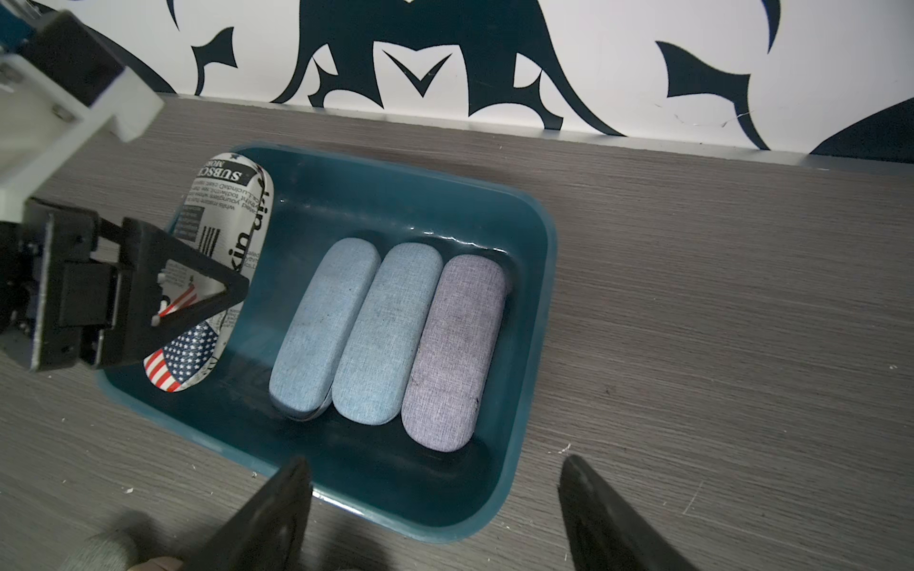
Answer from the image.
<question>To get rid of the part of the oblong newspaper-print case near <228, 207> with a single half-width crop, which side should I cut away, right or left?
A. left
B. right</question>
<answer>A.</answer>
<question>Would the part of the oblong newspaper-print case near <228, 207> be in the half of this photo touching the neighbouring image if the neighbour went on the right?
A. no
B. yes</question>
<answer>A.</answer>
